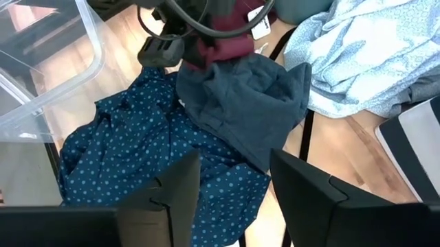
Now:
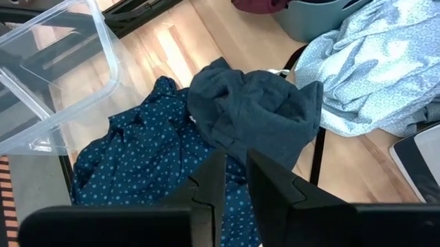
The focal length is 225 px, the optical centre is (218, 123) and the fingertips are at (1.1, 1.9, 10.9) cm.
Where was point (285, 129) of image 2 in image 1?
[273, 109]
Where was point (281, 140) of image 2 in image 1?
[269, 120]
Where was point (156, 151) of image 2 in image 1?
[144, 135]
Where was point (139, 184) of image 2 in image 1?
[128, 169]
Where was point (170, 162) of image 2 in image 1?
[159, 146]
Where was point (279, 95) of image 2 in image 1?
[268, 76]
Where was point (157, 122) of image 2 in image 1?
[145, 106]
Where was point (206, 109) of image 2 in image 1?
[195, 92]
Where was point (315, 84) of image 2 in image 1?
[304, 66]
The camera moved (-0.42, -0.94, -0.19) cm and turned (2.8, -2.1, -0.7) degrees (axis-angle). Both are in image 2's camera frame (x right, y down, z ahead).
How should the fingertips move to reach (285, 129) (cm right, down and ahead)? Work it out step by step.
In image 1: (273, 109)
Lens distortion: small
With the camera's turn undone = (273, 109) rotated by (-2.8, 2.1, 0.7) degrees = (282, 121)
Parallax in y = 121 - 129 = -8 px, too small to triangulate
Estimated depth ≈ 28.8 cm
Right of the camera = (x - centre x) × depth / focal length = (285 - 218) × 28.8 / 225 = 8.6 cm
Down from the camera = (y - centre y) × depth / focal length = (129 - 123) × 28.8 / 225 = 0.8 cm
Offset = (right, down, depth) - fingertips = (8.6, 0.8, 28.8) - (1.1, 1.9, 10.9) = (7.5, -1.1, 17.9) cm
Between the fingers? no
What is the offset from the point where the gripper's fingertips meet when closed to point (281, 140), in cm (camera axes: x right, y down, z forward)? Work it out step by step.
In image 1: (269, 120)
Lens distortion: small
With the camera's turn undone = (269, 120) rotated by (-2.8, 2.1, 0.7) degrees = (278, 132)
Parallax in y = 132 - 140 = -8 px, too small to triangulate
Estimated depth ≈ 29.8 cm
Right of the camera = (x - centre x) × depth / focal length = (281 - 218) × 29.8 / 225 = 8.3 cm
Down from the camera = (y - centre y) × depth / focal length = (140 - 123) × 29.8 / 225 = 2.3 cm
Offset = (right, down, depth) - fingertips = (8.3, 2.3, 29.8) - (1.1, 1.9, 10.9) = (7.2, 0.4, 18.9) cm
Between the fingers? no
